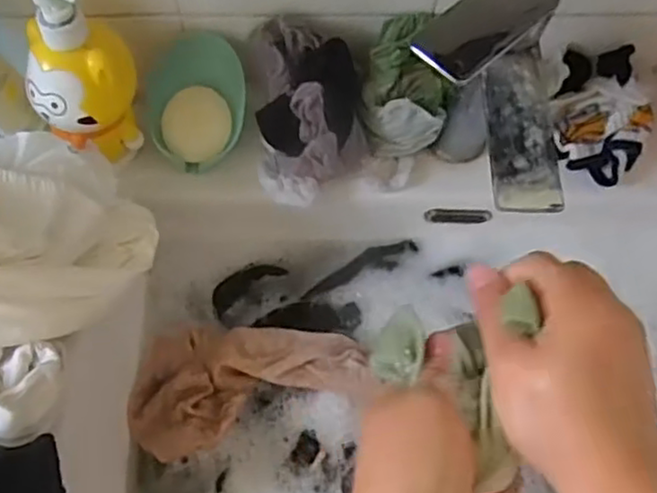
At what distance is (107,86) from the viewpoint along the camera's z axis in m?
0.463

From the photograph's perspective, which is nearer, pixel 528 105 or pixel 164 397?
pixel 528 105

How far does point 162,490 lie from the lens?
51.5 cm

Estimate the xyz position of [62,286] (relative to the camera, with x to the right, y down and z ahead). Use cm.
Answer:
(-18.3, 2.7, 45.0)

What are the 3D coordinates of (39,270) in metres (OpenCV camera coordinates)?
(-0.194, 0.016, 0.439)

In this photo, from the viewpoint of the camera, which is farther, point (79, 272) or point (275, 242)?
point (275, 242)

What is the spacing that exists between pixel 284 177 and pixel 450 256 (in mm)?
163

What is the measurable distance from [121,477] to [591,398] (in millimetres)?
362

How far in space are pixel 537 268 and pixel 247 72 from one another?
0.297 metres

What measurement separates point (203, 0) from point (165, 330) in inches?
10.68

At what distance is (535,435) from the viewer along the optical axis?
32.0 centimetres

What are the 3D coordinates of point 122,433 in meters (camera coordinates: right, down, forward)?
(-0.164, 0.148, 0.529)

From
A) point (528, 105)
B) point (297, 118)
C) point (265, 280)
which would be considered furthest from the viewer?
point (265, 280)

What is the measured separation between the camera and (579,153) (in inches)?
22.57

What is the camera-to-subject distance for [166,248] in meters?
0.587

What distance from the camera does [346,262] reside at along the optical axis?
24.07 inches

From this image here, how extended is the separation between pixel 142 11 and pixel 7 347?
28.5 centimetres

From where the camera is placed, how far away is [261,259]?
0.608 metres

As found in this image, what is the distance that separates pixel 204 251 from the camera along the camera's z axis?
23.55 inches

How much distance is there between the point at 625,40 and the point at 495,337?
14.16 inches

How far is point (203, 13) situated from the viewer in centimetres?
53.3

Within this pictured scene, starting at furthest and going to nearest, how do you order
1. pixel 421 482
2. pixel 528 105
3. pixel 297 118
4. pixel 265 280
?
pixel 265 280 > pixel 297 118 > pixel 528 105 > pixel 421 482
